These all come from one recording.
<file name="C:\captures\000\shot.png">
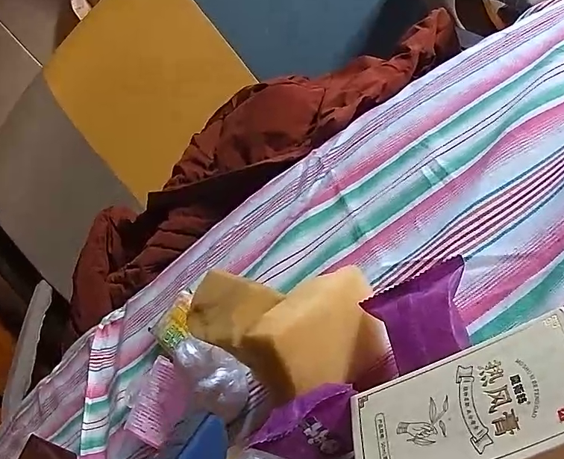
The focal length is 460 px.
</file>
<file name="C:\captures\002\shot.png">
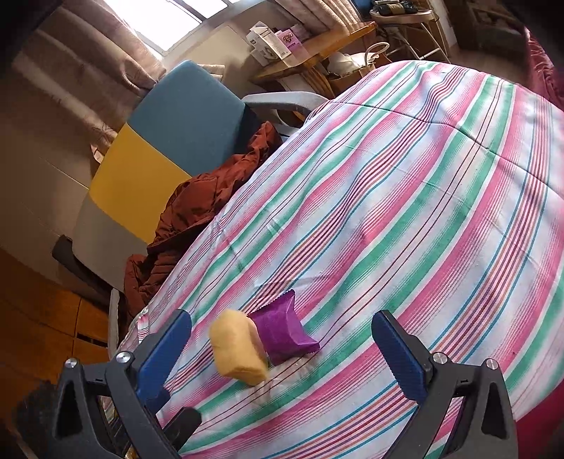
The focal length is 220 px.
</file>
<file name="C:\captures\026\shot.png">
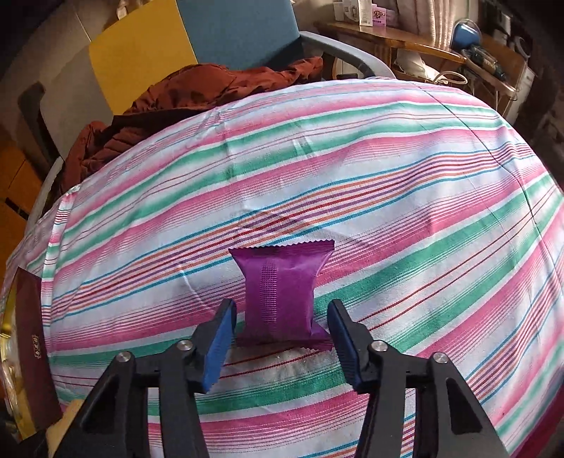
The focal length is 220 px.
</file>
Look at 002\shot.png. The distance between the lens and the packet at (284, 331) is 18.0 cm.
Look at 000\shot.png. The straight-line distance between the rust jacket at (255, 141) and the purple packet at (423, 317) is 40.8 cm.
